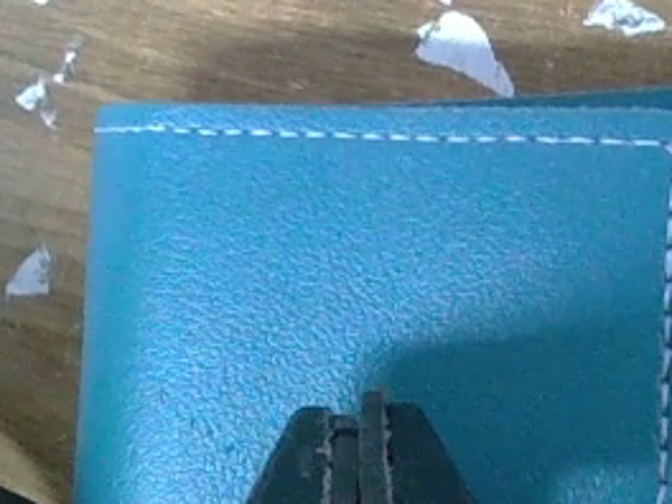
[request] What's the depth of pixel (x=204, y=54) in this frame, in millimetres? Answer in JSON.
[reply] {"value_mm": 133}
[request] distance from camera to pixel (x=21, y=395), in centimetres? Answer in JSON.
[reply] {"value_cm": 14.5}
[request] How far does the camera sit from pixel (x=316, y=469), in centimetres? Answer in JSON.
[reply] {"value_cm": 8.2}
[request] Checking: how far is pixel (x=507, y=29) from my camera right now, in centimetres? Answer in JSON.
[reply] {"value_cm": 11.5}
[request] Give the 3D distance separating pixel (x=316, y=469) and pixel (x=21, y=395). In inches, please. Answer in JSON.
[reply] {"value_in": 3.0}
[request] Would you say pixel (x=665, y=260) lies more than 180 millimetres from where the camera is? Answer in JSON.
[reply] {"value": false}
